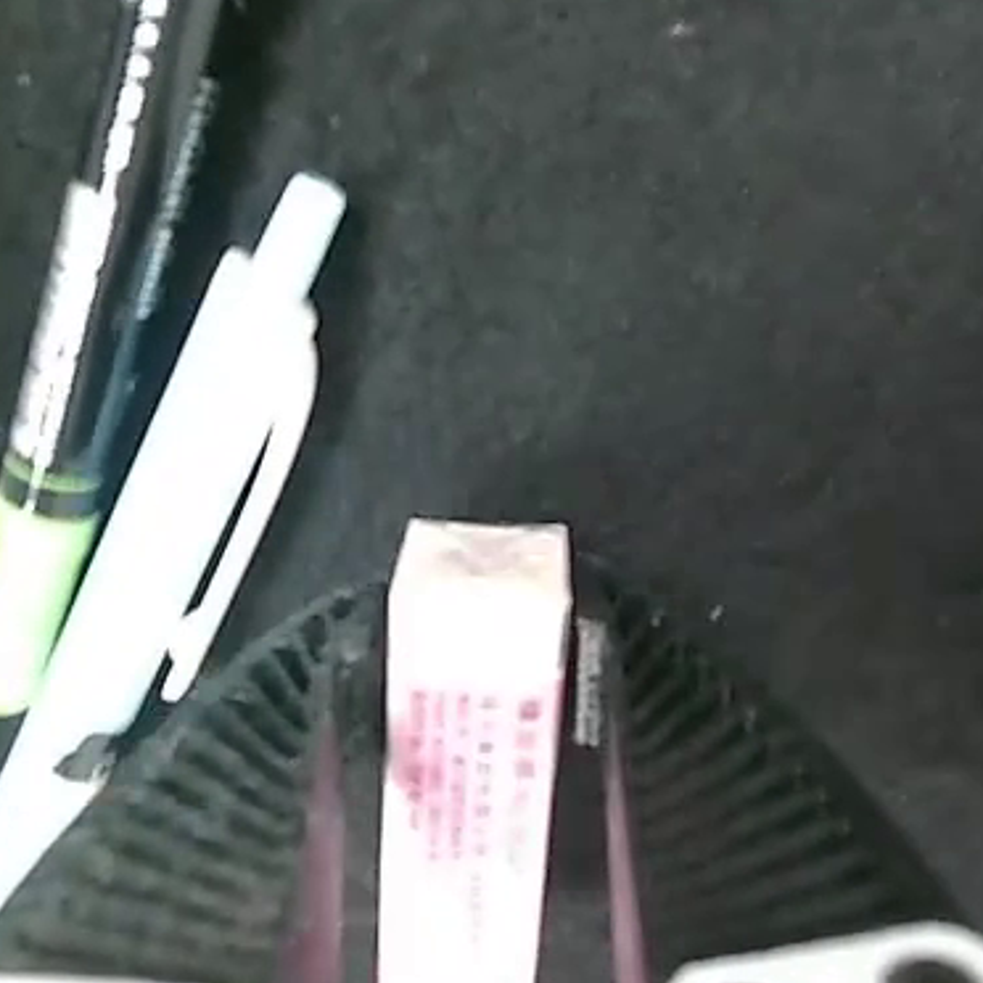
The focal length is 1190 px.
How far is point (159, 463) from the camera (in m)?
0.12
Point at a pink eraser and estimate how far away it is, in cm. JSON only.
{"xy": [471, 815], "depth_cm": 12.5}
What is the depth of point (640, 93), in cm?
11.4
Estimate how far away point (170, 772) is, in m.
0.10
